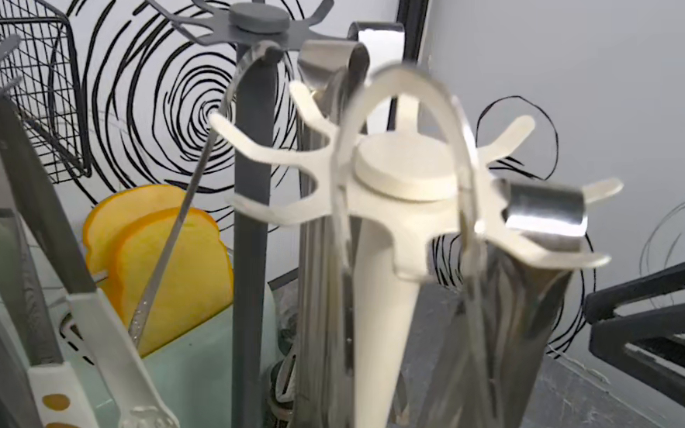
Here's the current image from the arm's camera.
distance from the surface at <219, 374> to the surface at <660, 21>?
1) 55.3 centimeters
2) 32.6 centimeters
Answer: 1
the depth at the surface at <645, 128>?
1) 60.2 centimeters
2) 85.9 centimeters
Answer: 1
From this vantage point, how far off is the surface at <152, 8>?
1) 21.3 centimeters
2) 13.7 centimeters
3) 51.7 centimeters
4) 33.2 centimeters
Answer: 3
What is the depth value of the surface at <660, 21>?
1) 120.3 centimeters
2) 27.2 centimeters
3) 253.2 centimeters
4) 57.2 centimeters
Answer: 4
From where this photo was taken, how far away is the surface at <669, 197>?
1) 30.1 centimeters
2) 15.1 centimeters
3) 119.6 centimeters
4) 59.9 centimeters
Answer: 4
closer one? the surface at <219, 374> / the surface at <0, 305>
1) the surface at <219, 374>
2) the surface at <0, 305>
Answer: 2
